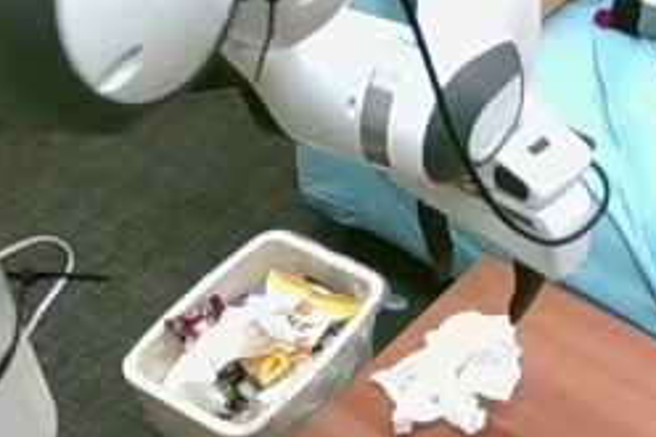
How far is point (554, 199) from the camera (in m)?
0.780
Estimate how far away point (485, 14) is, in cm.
67.7
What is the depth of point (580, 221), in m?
0.798
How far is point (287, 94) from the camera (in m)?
0.693
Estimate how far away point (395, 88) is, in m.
0.660
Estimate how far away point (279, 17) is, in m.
0.477
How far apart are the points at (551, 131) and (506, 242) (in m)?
0.103
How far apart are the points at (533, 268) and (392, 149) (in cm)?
22.7
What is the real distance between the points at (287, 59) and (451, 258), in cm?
32.1
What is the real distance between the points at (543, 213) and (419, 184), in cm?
15.3
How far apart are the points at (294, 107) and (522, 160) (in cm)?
17.8
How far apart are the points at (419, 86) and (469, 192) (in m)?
0.199
